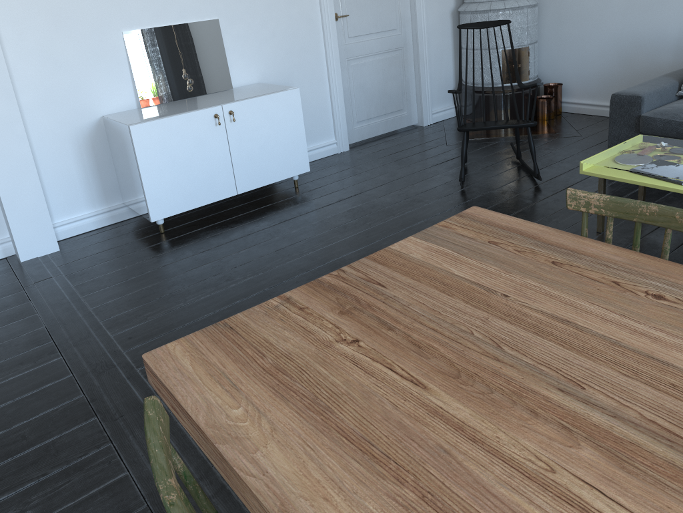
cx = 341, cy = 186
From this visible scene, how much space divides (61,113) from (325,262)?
1.99 metres

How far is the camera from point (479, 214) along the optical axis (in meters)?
1.68

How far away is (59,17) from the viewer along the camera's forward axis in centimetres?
360

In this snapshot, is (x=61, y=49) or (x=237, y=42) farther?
(x=237, y=42)

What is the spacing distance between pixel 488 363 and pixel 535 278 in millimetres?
331

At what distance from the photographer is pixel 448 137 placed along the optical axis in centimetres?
521

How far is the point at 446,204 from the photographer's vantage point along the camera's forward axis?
371 centimetres

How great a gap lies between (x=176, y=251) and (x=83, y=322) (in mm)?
777

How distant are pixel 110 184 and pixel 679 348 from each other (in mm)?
3675

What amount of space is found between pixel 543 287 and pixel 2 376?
226 centimetres

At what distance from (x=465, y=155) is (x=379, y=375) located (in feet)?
10.0

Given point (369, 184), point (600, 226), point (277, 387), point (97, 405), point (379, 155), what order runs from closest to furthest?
point (277, 387) < point (97, 405) < point (600, 226) < point (369, 184) < point (379, 155)

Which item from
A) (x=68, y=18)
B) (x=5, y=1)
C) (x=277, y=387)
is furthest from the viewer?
(x=68, y=18)

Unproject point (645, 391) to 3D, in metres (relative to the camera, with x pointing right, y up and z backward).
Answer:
(0.49, -0.33, -0.94)

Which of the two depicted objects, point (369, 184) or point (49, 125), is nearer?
point (49, 125)

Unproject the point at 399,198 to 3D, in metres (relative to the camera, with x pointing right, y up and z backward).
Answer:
(0.38, -0.08, -3.91)

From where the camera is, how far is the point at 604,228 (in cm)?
314

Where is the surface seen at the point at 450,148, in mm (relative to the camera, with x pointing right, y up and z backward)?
(904, 312, -4868)

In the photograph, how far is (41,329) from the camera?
2772 millimetres

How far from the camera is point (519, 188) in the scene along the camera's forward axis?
3.84 meters

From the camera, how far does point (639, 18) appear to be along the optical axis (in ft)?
15.9

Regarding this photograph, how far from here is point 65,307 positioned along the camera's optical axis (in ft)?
9.65

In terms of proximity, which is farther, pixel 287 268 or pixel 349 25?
pixel 349 25
